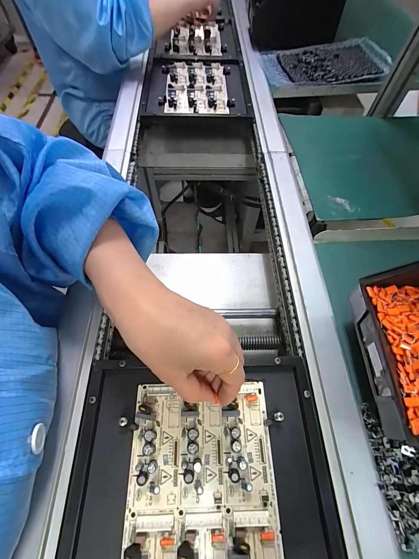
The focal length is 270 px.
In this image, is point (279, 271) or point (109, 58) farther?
point (109, 58)

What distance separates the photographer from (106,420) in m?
0.274

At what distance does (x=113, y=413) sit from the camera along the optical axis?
277 millimetres

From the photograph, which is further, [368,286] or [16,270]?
[368,286]

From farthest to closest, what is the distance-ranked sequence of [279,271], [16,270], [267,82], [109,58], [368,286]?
[267,82]
[109,58]
[279,271]
[368,286]
[16,270]

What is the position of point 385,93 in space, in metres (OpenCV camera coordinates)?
(0.388, -0.409, 0.585)

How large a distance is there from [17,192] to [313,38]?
2.945 ft

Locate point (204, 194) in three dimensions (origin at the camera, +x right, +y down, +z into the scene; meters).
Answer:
(-0.015, -0.286, 0.889)

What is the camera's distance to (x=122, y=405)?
0.924 ft

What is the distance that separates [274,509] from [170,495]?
9.6 cm

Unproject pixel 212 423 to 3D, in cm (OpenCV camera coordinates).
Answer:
(0.3, 14.9, 27.5)

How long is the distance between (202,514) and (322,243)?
358 millimetres

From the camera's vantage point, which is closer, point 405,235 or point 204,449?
point 204,449

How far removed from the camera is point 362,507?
236mm

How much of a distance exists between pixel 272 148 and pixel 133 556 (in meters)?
0.572

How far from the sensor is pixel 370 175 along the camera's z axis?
1.586 feet

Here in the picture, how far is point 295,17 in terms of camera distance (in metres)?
0.684

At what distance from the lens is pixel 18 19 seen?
1753mm

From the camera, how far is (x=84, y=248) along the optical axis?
0.232 meters

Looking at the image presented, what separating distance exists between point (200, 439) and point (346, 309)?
24.2cm

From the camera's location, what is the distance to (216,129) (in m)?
0.585

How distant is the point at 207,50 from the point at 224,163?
0.326 m

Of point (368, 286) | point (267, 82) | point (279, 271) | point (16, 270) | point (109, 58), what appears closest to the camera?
point (16, 270)
